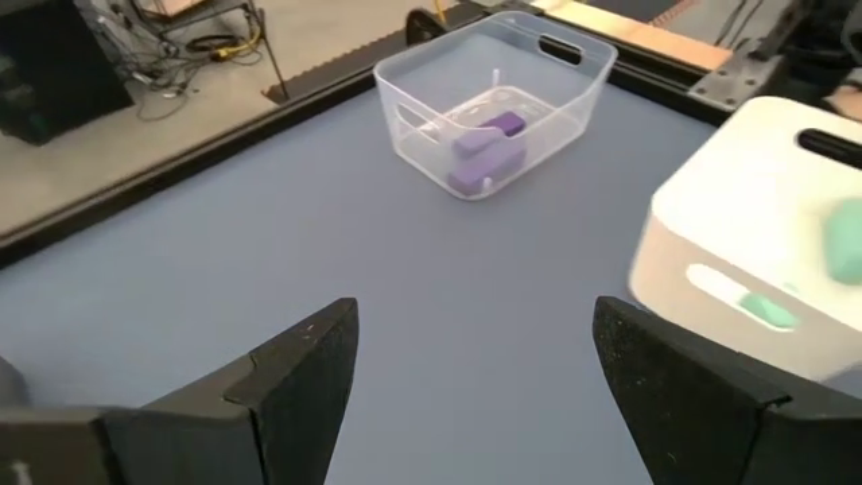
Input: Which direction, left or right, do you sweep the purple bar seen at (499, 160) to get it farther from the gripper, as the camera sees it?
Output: right
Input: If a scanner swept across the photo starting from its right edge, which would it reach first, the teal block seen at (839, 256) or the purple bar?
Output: the teal block
